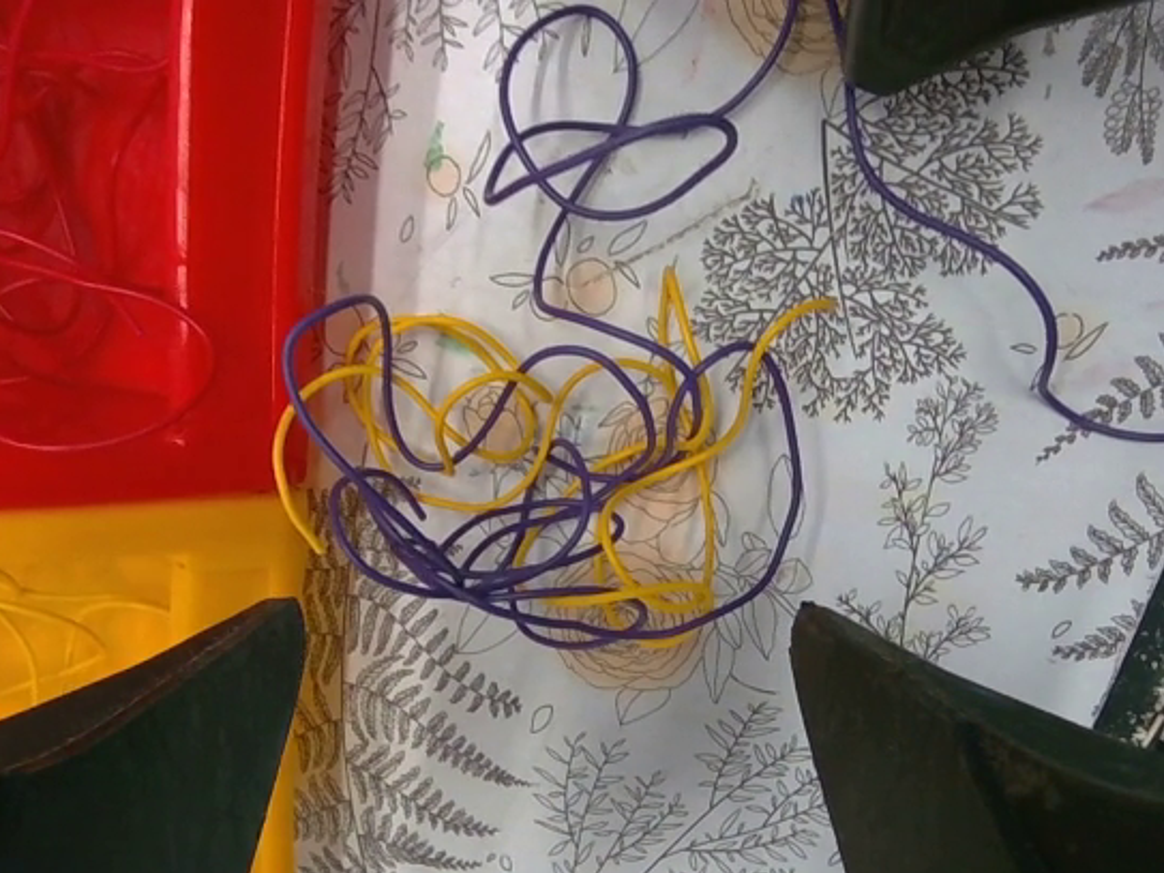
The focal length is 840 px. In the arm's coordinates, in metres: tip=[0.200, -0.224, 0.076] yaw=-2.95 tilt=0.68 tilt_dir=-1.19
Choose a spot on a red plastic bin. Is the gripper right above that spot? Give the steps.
Red plastic bin: pixel (103, 161)
Going straight down, the gripper lands at: (586, 549)
Gap right in the picture ≈ -0.116 m
Gap up in the picture ≈ 0.091 m
Picture right, in the arm's axes = (cos(yaw), sin(yaw)) = (cos(-2.95), sin(-2.95)) = (-0.982, -0.190)
Picture up, in the arm's axes = (-sin(yaw), cos(yaw)) = (0.190, -0.982)
Move = gap right × picture right + gap up × picture up = -0.116 × (-0.982, -0.190) + 0.091 × (0.190, -0.982) = (0.131, -0.067) m
Goal = tip + move = (0.200, -0.224) + (0.131, -0.067) = (0.331, -0.291) m
Length of the move = √(0.131² + (-0.067)²) = 0.147 m
Lined up (within 0.02 m)? 0.147 ≥ 0.02, so no
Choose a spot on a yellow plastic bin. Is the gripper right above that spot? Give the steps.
Yellow plastic bin: pixel (31, 601)
Going straight down, the gripper lands at: (586, 549)
Gap right in the picture ≈ -0.155 m
Gap up in the picture ≈ -0.022 m
Picture right, in the arm's axes = (cos(yaw), sin(yaw)) = (cos(-2.95), sin(-2.95)) = (-0.982, -0.190)
Picture up, in the arm's axes = (-sin(yaw), cos(yaw)) = (0.190, -0.982)
Move = gap right × picture right + gap up × picture up = -0.155 × (-0.982, -0.190) + (-0.022) × (0.190, -0.982) = (0.148, 0.051) m
Goal = tip + move = (0.200, -0.224) + (0.148, 0.051) = (0.348, -0.173) m
Length of the move = √(0.148² + 0.051²) = 0.157 m
Lined up (within 0.02 m)? 0.157 ≥ 0.02, so no
